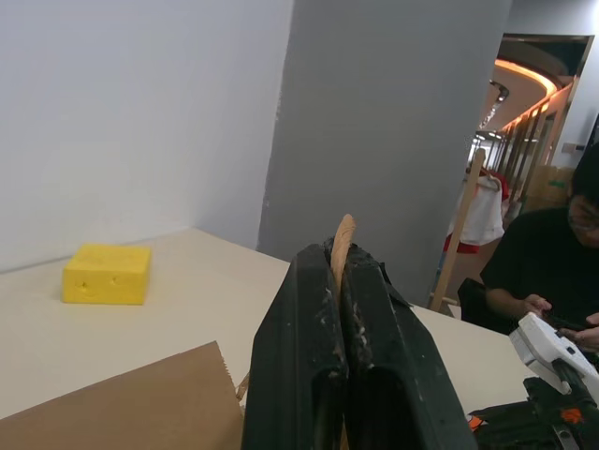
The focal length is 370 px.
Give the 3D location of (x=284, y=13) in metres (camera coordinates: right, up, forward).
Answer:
(-0.038, 0.510, 0.876)

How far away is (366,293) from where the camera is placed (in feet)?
0.23

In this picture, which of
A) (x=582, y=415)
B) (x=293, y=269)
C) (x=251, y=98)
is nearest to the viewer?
(x=293, y=269)

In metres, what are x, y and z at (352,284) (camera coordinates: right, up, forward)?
(0.010, -0.011, 0.071)

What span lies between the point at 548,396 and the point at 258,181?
0.84 metres

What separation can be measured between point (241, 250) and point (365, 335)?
2.307ft

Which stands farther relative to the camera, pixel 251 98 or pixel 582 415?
pixel 251 98

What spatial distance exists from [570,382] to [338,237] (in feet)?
0.74

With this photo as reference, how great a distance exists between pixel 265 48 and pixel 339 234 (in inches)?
34.60

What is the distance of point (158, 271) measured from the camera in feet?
1.92

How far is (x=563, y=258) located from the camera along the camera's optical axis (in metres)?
0.88

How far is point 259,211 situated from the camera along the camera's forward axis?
1.04 meters

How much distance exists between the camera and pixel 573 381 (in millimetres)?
222

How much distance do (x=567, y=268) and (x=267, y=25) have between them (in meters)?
0.91

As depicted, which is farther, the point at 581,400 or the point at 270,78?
the point at 270,78

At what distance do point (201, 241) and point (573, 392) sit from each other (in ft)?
2.14

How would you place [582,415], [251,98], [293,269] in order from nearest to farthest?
[293,269] < [582,415] < [251,98]

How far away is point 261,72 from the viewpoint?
86.7cm

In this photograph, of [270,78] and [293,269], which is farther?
[270,78]

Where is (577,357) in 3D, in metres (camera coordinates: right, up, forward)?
(0.175, -0.082, 0.230)

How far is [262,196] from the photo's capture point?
1026 millimetres

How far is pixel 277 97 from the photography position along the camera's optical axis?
952mm

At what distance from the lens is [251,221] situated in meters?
1.01
